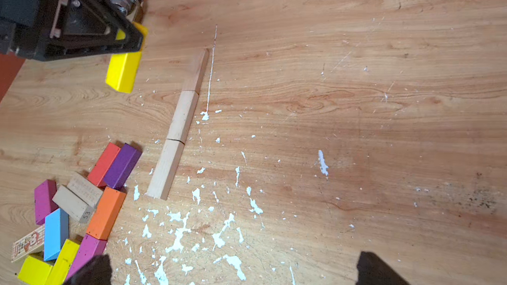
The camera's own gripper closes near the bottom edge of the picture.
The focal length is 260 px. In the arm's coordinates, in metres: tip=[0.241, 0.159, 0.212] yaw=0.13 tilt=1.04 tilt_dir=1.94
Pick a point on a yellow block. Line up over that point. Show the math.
Yellow block: pixel (123, 72)
Spot straight below the gripper: (311, 277)
Offset right in the picture ≈ -0.152 m
Offset up in the picture ≈ 0.175 m
Picture right, in the arm's axes = (cos(yaw), sin(yaw)) = (cos(0.13), sin(0.13)) = (0.992, 0.130)
Picture up, in the arm's axes = (-sin(yaw), cos(yaw)) = (-0.130, 0.992)
Move = offset right * picture right + offset up * picture up = -0.152 * (0.992, 0.130) + 0.175 * (-0.130, 0.992) = (-0.174, 0.154) m
Target = tip + move = (0.241, 0.159) + (-0.174, 0.154) = (0.067, 0.313) m
Distance to move = sqrt((-0.174)^2 + 0.154^2) = 0.232 m
Lined up before the move (within 0.02 m)? 0.232 >= 0.02, so no
